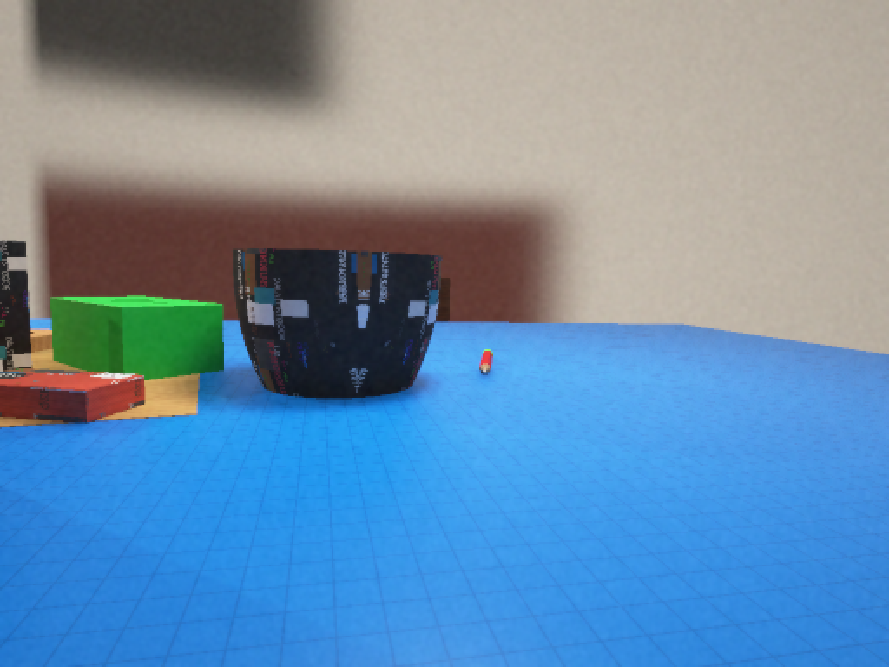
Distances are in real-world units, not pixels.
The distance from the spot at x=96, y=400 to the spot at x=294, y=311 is 12.3 cm.
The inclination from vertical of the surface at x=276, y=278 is 3 deg.
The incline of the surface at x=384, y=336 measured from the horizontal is 78 deg.
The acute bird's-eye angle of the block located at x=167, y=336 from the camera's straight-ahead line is 52 deg.
